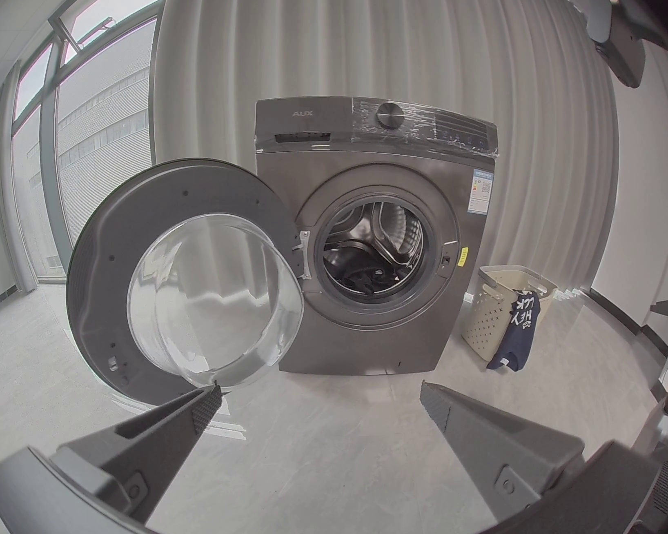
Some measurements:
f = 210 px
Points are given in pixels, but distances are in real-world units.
From pixel (x=215, y=244) to pixel (x=308, y=207) it is 25 cm.
From pixel (x=449, y=272) to pixel (x=332, y=412) it is 55 cm.
From pixel (x=266, y=235) to pixel (x=177, y=190) it is 18 cm.
From where the picture was taken, pixel (x=257, y=188) is about 34 cm away.
